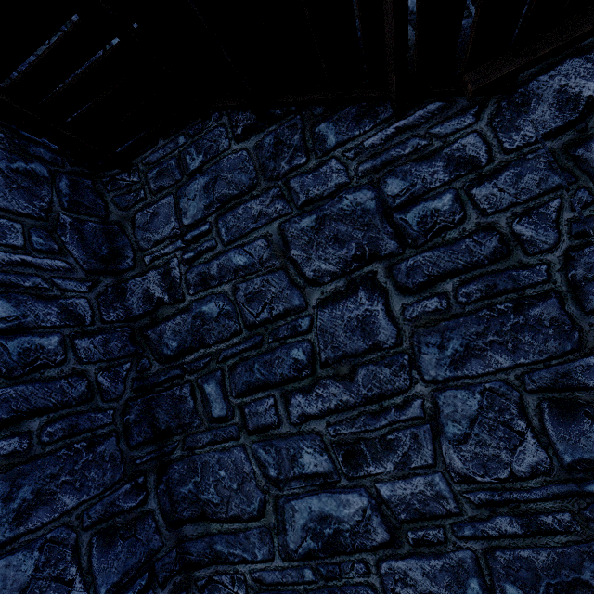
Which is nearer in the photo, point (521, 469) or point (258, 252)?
point (521, 469)

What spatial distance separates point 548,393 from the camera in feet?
7.84

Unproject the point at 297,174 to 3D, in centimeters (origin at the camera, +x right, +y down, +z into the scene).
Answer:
(1, -133, 323)

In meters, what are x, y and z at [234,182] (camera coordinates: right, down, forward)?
(-0.74, -1.35, 3.49)

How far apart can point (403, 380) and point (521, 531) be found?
1.43 metres

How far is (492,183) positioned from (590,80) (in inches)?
40.8

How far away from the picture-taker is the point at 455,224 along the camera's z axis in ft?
8.81

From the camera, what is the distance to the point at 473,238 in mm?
2629

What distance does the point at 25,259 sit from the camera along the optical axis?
304 cm

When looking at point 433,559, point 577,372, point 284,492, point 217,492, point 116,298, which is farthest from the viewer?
point 116,298

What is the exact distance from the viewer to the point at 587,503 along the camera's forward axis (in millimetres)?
2271

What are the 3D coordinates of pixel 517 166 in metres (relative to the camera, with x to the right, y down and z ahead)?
(1.89, -1.12, 2.55)

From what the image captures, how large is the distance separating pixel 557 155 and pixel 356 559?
4.00 m

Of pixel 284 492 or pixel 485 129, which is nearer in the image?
pixel 485 129

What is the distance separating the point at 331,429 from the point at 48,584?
257 centimetres

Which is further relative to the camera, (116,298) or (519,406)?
(116,298)

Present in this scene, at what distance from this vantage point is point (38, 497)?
247 cm

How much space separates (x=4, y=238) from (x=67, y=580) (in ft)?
10.2

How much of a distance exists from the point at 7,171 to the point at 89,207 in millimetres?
831

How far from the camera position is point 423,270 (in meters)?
2.75

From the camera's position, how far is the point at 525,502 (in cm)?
240

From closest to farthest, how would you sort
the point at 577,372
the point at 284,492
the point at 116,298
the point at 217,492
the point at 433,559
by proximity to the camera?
the point at 577,372 < the point at 433,559 < the point at 284,492 < the point at 217,492 < the point at 116,298

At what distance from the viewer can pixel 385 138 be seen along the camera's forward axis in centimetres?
293
